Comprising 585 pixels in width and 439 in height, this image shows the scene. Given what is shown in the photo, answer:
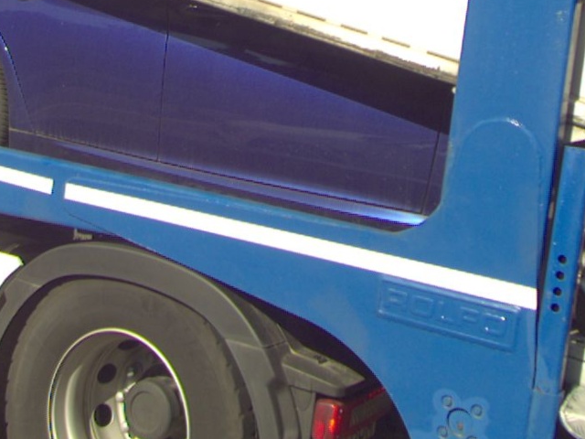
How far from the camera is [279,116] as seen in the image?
3018 mm

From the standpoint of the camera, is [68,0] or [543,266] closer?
[543,266]

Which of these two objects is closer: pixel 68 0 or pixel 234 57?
pixel 234 57

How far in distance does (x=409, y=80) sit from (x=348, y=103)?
206mm

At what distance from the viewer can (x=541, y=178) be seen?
237 centimetres

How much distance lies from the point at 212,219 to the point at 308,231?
1.02ft

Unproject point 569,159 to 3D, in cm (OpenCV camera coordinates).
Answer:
(69, -15, 234)

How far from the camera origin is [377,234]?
114 inches

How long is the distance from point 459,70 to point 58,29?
1653mm

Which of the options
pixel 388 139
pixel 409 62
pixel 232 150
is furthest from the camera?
pixel 232 150

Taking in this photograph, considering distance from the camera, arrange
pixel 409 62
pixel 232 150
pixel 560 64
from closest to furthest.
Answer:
pixel 560 64 < pixel 409 62 < pixel 232 150

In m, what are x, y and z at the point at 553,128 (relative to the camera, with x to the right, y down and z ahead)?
(0.66, -0.23, 2.34)

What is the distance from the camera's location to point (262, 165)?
304 centimetres

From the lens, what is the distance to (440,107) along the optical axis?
112 inches

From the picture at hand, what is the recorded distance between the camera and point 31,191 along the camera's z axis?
3218 mm

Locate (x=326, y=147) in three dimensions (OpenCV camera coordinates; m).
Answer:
(0.11, -0.23, 2.99)

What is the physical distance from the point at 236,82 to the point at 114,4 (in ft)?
2.05

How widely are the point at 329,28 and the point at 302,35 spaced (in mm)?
272

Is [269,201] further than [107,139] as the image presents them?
No

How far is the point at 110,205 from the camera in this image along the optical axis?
2952 millimetres

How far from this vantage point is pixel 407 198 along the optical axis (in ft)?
9.58

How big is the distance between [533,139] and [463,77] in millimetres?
296

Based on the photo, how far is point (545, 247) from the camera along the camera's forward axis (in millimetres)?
2379
